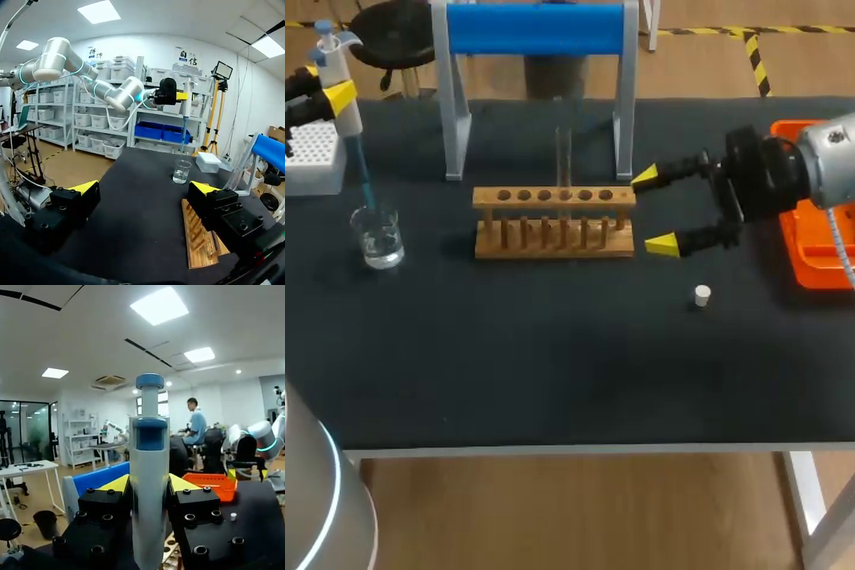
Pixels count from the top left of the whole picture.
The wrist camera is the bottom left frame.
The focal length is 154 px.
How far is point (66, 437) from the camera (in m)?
4.350
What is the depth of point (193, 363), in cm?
367.7
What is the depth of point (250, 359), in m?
3.080
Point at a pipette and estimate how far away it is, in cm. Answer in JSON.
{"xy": [149, 455], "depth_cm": 7.7}
